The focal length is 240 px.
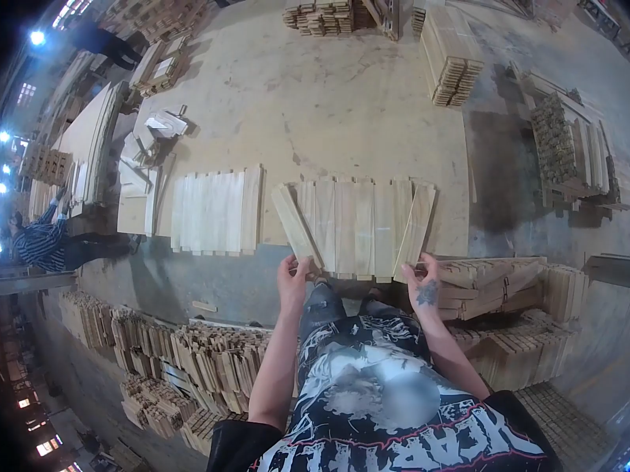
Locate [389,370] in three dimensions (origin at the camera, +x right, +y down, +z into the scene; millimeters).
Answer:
(111, 207, 318)

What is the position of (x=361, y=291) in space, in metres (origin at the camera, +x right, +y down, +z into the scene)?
(0.261, 0.315, 1.337)

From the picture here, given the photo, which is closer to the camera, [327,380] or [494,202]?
[327,380]

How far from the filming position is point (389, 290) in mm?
1306

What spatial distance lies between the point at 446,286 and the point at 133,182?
1389 millimetres

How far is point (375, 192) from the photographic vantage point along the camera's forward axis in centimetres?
55.2

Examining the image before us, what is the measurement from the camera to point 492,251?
3.939 feet

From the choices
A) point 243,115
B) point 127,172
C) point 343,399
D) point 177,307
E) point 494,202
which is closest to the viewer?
point 343,399

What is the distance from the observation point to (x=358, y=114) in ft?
1.871

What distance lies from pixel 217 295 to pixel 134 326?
944mm

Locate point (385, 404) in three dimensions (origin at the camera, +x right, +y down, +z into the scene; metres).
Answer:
(0.092, 0.231, 0.262)

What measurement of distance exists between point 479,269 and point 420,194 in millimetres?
736

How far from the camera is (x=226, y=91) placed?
656mm

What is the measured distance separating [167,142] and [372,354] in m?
0.894

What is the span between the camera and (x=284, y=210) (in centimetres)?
58.6

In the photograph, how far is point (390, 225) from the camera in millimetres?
538

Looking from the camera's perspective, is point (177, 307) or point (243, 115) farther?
point (177, 307)

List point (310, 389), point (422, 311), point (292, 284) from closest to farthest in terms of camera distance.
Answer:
point (310, 389) → point (422, 311) → point (292, 284)

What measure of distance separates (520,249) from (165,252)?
2614mm

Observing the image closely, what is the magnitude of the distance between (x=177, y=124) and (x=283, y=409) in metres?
0.854

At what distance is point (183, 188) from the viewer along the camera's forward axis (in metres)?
0.678

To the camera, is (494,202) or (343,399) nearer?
(343,399)

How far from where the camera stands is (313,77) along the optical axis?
0.599 m
